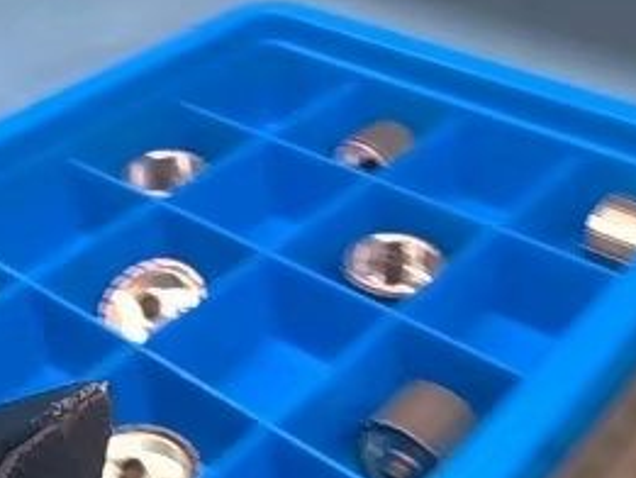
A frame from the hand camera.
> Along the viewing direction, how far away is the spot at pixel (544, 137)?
35.0 cm.
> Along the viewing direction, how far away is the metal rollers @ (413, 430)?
25.7 cm.
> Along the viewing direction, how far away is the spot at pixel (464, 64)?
37.5 cm.
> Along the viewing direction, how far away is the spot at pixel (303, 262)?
32.8 cm.
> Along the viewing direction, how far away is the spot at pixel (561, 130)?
35.5 cm.
